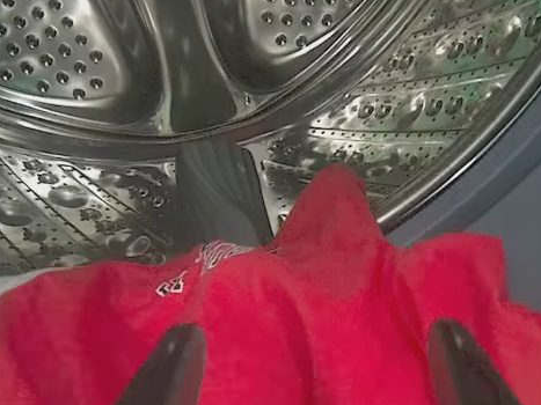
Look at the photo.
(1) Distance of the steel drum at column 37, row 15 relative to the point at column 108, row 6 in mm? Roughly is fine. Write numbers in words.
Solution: Fifty-three millimetres.
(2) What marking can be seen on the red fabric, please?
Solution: A small whitish printed or stitched design
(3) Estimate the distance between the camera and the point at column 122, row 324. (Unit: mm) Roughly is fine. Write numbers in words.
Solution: Two hundred fourteen millimetres.
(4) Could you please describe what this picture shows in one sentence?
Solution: A wrist or gripper camera looks into a shiny metal washing machine or dryer drum, with red fabric bearing a small pale design in the foreground and two dark gripper fingertips at the bottom edge.
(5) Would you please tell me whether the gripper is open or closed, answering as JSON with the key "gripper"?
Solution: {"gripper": "open"}
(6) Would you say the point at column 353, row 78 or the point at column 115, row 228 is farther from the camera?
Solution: The point at column 353, row 78.
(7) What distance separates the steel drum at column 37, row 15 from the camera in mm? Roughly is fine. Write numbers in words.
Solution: Four hundred sixty millimetres.
